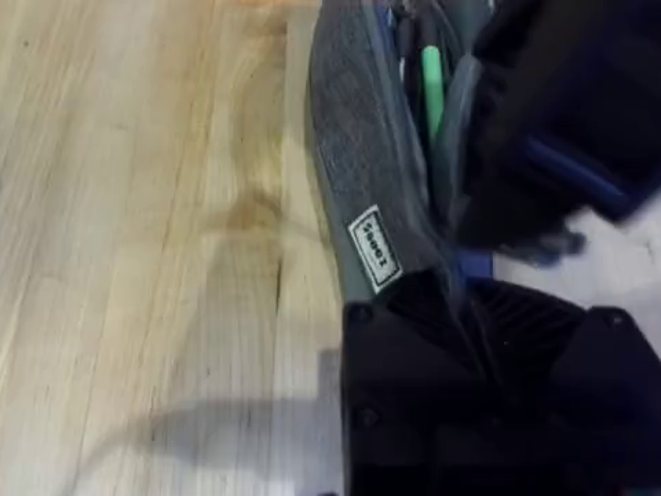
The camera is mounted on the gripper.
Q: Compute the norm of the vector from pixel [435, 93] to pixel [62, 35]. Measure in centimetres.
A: 27.0cm.
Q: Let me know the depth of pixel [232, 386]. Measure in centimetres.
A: 25.3cm.
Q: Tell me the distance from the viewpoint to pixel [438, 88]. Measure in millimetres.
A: 238mm.
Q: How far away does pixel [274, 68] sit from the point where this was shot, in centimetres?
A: 33.7cm.
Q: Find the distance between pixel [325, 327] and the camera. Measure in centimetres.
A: 26.6cm.
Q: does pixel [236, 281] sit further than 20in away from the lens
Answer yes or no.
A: No.
